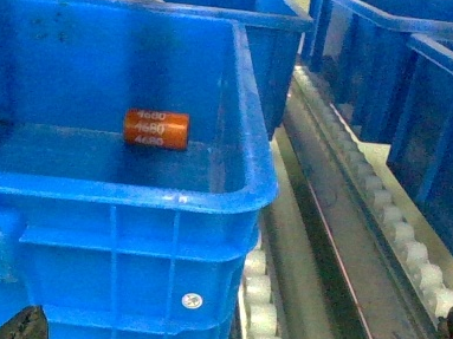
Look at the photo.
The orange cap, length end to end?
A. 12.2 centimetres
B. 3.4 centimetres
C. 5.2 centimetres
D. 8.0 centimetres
D
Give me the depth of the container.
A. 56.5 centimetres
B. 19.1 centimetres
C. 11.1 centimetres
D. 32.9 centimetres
B
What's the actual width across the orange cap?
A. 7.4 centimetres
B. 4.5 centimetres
B
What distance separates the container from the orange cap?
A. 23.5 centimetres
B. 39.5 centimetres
B
